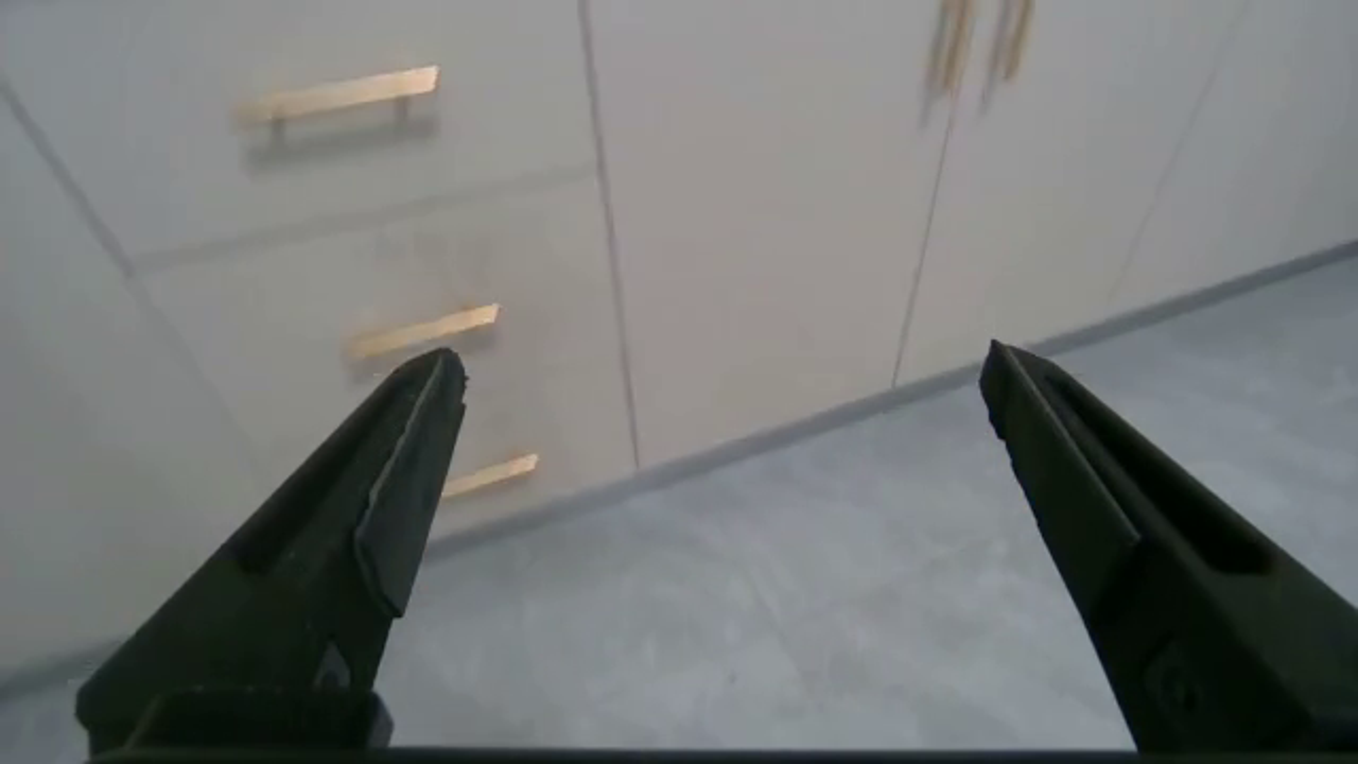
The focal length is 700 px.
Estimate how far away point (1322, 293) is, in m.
1.30
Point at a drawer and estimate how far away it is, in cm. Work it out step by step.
Position in the image: (270, 308)
Opposite edges: (208, 376), (611, 289)
Apparent size = √((611 - 208)² + (376 - 289)²) = 412 px
Actual size ≈ 41.7 cm
Depth = focal length · actual size / apparent size = 700 · 41.7 / 412 = 70.8 cm
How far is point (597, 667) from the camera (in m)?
0.87
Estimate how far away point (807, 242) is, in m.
0.86
